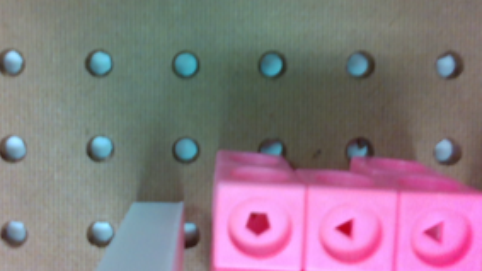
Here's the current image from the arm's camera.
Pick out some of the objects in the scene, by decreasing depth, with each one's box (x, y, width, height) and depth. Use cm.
- pink plastic cube block: [216, 150, 75, 19]; 14.4 cm
- pink plastic cube block: [349, 157, 87, 19]; 14.0 cm

